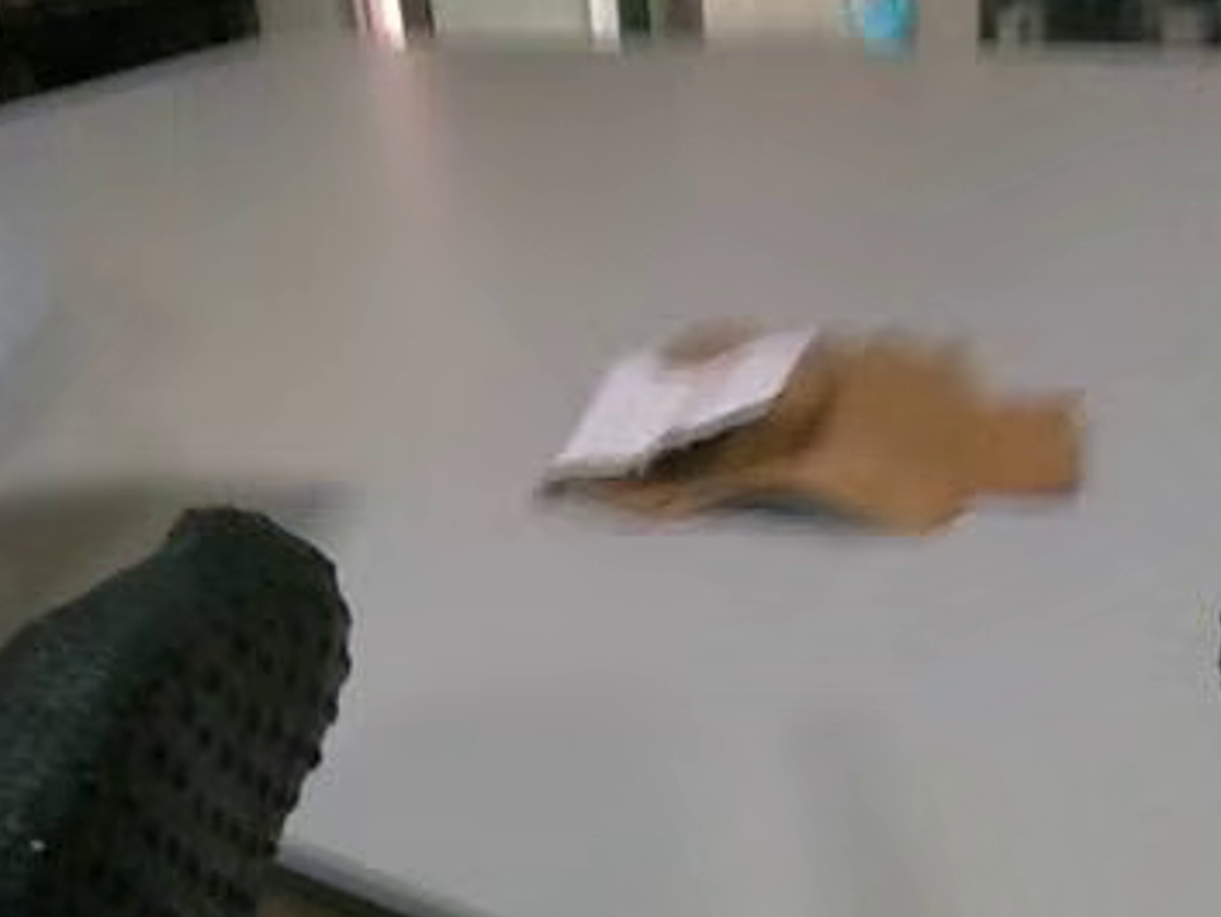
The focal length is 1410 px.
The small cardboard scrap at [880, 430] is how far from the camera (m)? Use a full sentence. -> Measured from the camera, the small cardboard scrap at [880, 430] is 0.352 m away.
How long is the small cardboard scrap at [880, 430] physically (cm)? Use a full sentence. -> The longest measurement of the small cardboard scrap at [880, 430] is around 12.9 cm.
